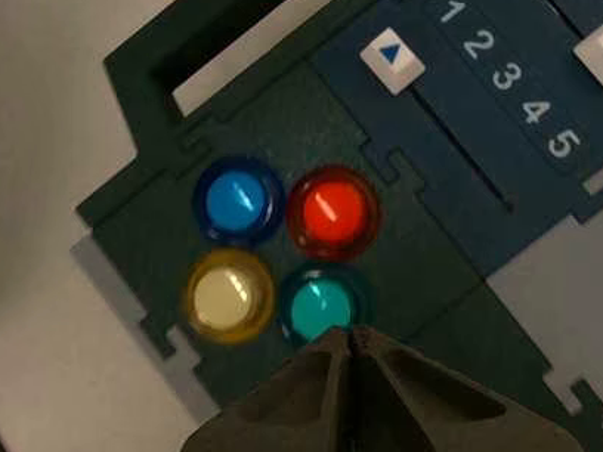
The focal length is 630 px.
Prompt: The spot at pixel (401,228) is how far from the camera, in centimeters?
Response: 21.8 centimeters from the camera.

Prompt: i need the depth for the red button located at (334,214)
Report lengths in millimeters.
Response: I'd say 213 millimeters.

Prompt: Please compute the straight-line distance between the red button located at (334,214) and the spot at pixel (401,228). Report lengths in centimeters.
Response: ~2.4 centimeters

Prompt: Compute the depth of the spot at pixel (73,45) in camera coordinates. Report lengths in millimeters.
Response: 329 millimeters or so.

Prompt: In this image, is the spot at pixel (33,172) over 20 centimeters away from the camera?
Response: Yes

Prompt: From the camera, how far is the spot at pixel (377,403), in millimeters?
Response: Its depth is about 108 millimeters.

